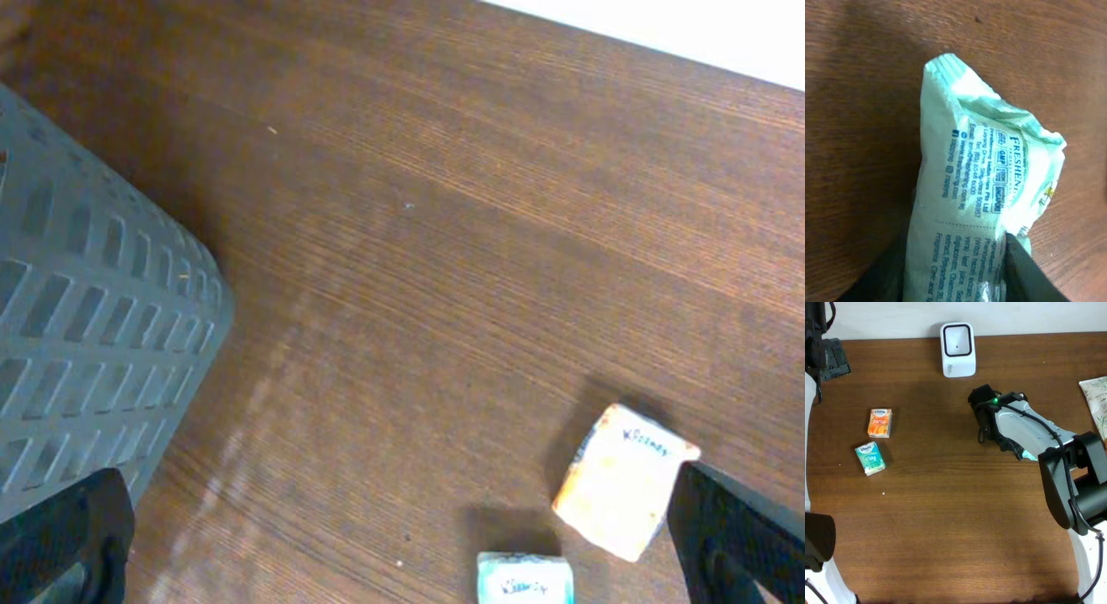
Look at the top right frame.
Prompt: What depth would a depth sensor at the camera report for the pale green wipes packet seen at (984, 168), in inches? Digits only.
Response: 3.0

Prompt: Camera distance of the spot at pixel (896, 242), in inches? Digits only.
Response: 3.3

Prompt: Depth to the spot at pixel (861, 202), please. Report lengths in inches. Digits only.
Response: 3.6

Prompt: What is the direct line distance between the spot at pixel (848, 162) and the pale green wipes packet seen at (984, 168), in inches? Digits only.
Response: 1.7

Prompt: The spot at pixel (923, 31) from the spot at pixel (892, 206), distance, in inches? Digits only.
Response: 2.5

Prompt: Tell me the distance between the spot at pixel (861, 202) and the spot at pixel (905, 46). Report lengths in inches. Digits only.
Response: 2.2

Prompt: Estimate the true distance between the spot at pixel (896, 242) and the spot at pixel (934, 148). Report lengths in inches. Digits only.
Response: 1.3

